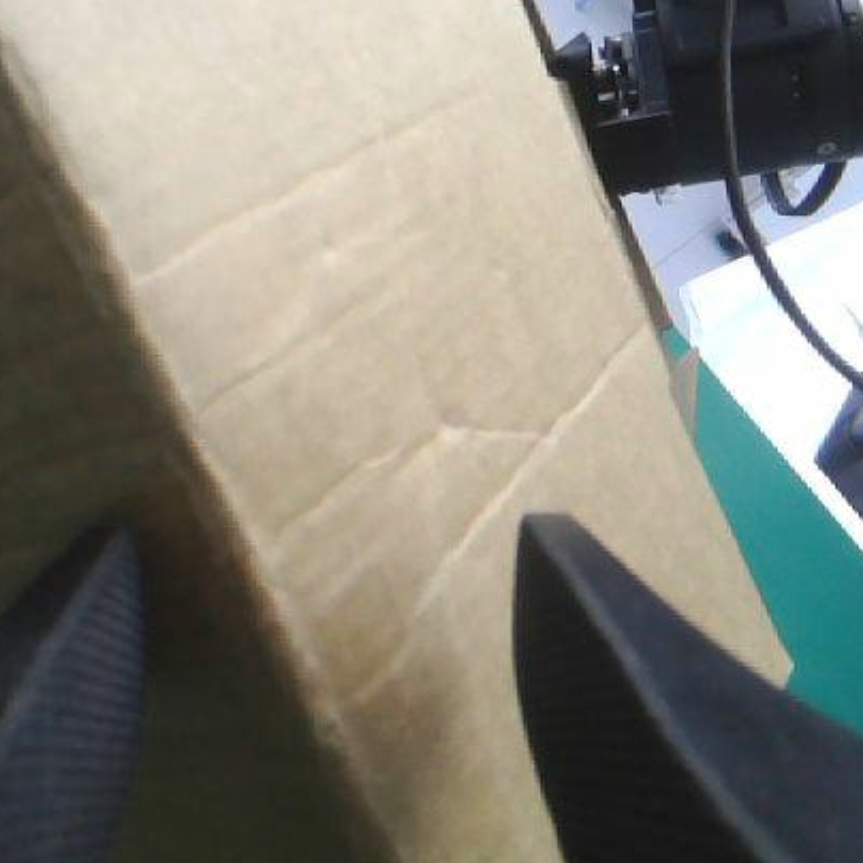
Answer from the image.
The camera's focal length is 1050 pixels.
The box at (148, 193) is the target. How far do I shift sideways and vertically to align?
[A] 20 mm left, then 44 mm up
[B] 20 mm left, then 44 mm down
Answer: [A] 20 mm left, then 44 mm up
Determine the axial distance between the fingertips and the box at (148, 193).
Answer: 9 mm
